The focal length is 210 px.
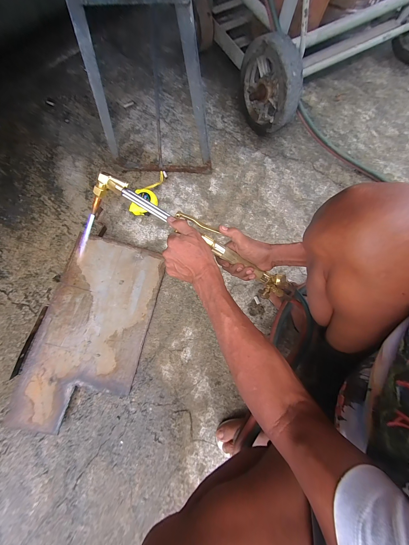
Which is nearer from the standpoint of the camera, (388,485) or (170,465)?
(388,485)

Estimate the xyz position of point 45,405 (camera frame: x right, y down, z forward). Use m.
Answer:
(-0.378, 0.314, 0.498)

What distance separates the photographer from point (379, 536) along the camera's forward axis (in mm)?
140

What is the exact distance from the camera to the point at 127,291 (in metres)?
0.574

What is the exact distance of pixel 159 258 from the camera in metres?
0.608

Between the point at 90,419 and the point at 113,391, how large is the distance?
0.085 metres

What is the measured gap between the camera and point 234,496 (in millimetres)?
249

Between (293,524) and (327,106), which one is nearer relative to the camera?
(293,524)

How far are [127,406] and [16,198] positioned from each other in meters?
0.704

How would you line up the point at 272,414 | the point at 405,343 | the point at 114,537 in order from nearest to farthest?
1. the point at 405,343
2. the point at 272,414
3. the point at 114,537

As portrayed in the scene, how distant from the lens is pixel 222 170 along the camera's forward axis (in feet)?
2.239

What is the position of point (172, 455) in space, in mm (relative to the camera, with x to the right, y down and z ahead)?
(-78, 444, 524)

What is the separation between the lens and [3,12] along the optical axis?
63.2cm

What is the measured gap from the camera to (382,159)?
0.686m

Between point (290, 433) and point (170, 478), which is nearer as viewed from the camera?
point (290, 433)

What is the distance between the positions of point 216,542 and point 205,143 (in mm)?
715

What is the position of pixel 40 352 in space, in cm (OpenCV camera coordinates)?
(-40.6, 19.6, 51.1)

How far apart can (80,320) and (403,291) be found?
0.629 m

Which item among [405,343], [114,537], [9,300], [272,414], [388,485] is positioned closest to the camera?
[388,485]

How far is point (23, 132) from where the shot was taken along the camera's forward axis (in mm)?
672

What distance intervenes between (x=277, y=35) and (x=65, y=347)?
93.8 centimetres

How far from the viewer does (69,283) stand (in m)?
0.546

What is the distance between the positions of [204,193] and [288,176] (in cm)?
28.6
